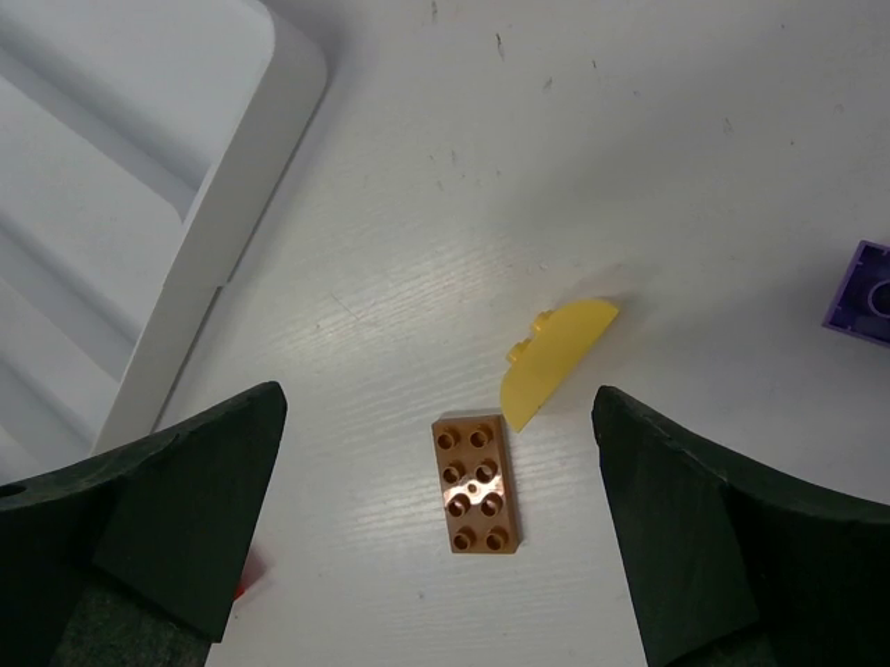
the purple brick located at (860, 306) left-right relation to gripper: Right
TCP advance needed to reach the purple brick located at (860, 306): 4.6 cm
